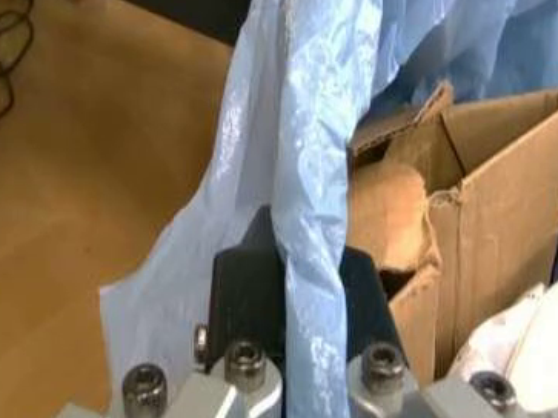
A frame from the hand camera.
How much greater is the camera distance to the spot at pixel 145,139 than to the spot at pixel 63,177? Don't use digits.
sixteen centimetres
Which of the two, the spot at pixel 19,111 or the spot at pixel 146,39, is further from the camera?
the spot at pixel 146,39
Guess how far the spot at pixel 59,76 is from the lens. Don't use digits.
one hundred eighteen centimetres
